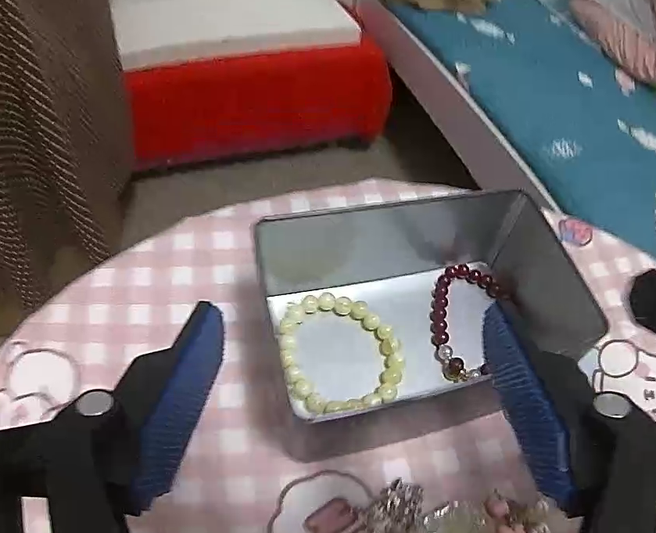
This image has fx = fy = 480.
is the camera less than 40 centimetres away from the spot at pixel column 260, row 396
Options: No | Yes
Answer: Yes
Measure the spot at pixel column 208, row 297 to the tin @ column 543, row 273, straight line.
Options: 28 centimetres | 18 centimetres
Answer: 18 centimetres
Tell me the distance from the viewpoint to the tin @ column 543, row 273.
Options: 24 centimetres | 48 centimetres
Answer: 24 centimetres
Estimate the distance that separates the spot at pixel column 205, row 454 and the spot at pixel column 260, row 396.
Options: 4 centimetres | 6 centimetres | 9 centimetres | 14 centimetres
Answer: 4 centimetres
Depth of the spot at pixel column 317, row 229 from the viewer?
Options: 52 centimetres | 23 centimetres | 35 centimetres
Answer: 23 centimetres
